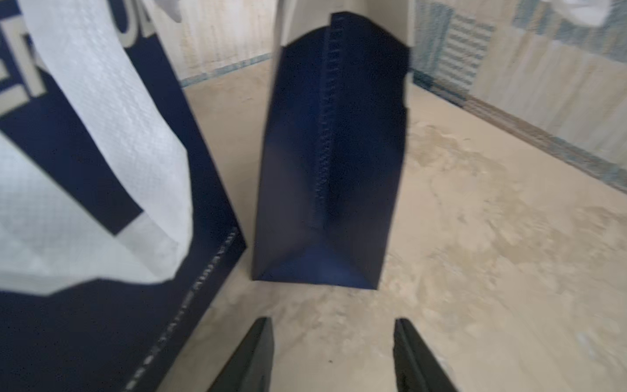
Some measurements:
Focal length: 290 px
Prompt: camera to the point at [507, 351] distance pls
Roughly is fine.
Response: The z-distance from the camera to the point at [507, 351] is 21 cm.

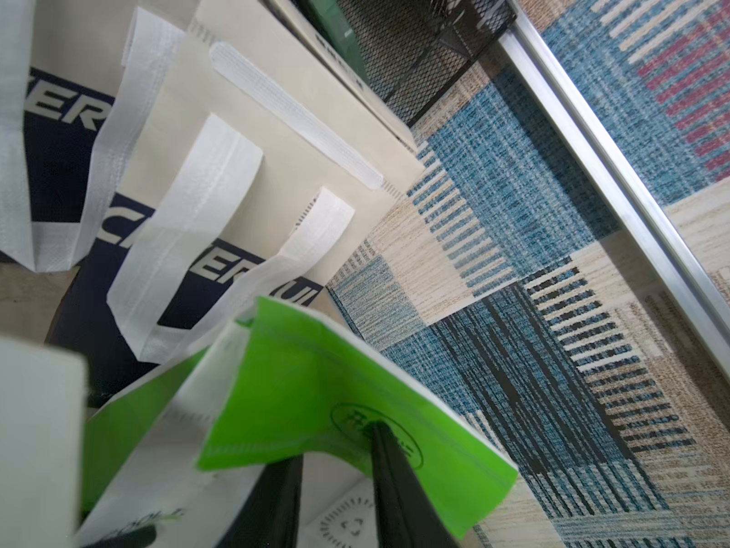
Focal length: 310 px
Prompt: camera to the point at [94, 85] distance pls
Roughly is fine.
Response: The z-distance from the camera to the point at [94, 85] is 14 cm.

